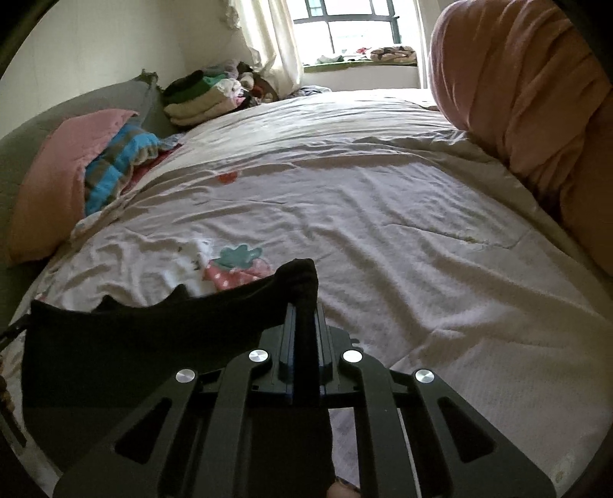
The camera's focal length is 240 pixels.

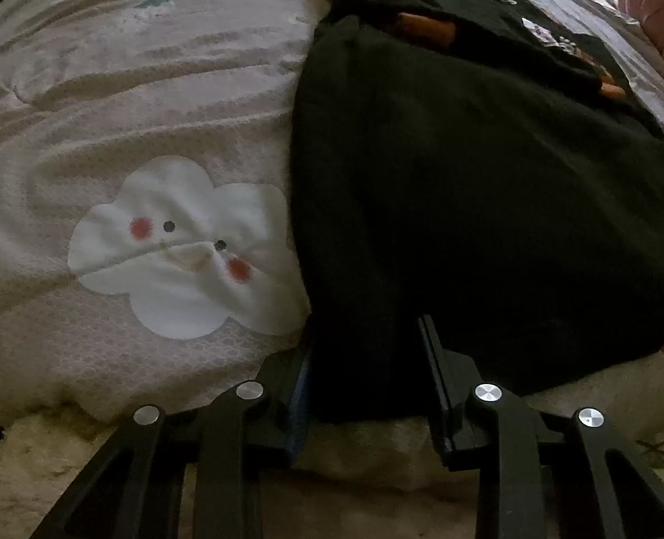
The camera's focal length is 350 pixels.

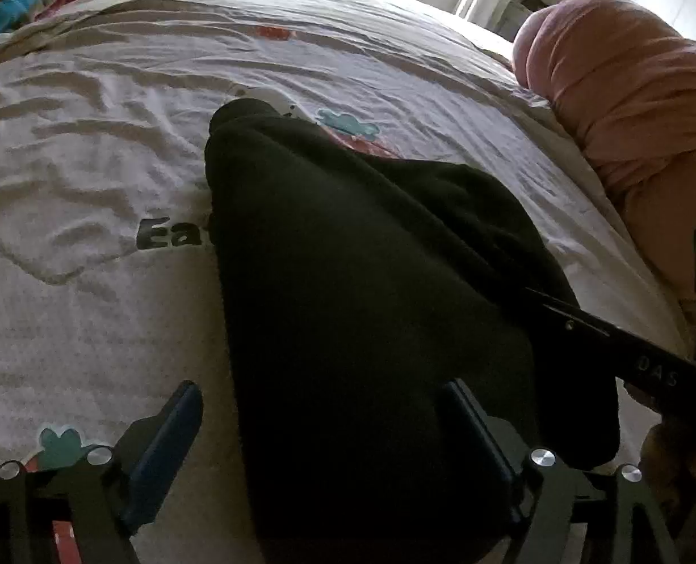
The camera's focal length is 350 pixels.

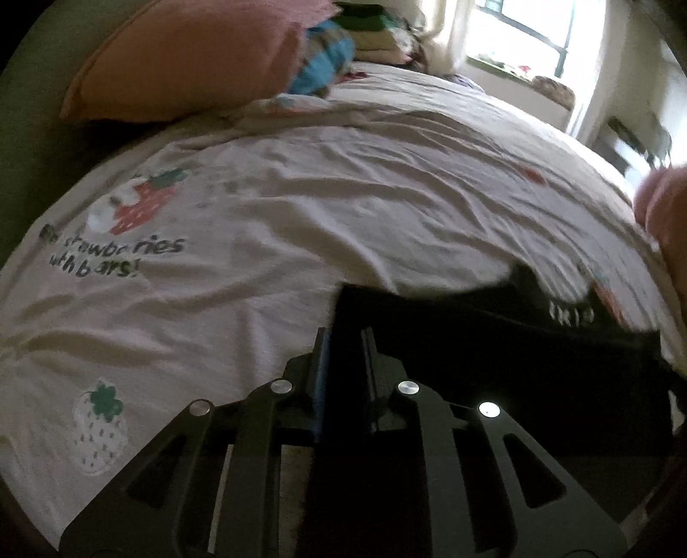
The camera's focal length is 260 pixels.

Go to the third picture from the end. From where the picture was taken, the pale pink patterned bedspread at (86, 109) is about 141 millimeters away.
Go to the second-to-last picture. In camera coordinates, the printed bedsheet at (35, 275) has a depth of 133 millimeters.
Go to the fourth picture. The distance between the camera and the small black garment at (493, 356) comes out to 154 millimeters.
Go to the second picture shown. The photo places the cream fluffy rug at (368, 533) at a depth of 103 millimeters.
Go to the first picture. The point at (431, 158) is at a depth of 328 millimeters.
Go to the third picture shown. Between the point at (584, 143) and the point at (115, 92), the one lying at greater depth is the point at (584, 143).
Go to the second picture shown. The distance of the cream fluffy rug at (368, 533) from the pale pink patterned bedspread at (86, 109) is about 239 millimeters.
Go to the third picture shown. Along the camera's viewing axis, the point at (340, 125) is 279 millimeters out.
